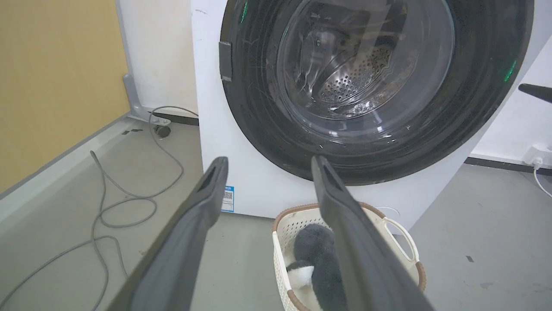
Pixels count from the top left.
Operator: What depth would a depth sensor at the camera report for pixel (72, 201)?
Robot: 0.647 m.
Operator: Kindly provide the distance between pixel (464, 82) and pixel (89, 137).
Robot: 1.132 m.
Operator: More than 0.2 m between the camera and pixel (464, 82)? Return a boolean.
Robot: True
Operator: Which is further off, pixel (116, 119) or pixel (120, 182)?
Robot: Pixel (116, 119).
Operator: What is the range offset of pixel (89, 137) behind pixel (442, 258)?
Robot: 0.175 m.
Operator: Please tell me the depth of pixel (195, 129) as seen from the camera.
Robot: 1.066 m.
Operator: How long would a straight line from pixel (120, 182) to pixel (72, 201) be?
Robot: 0.141 m.
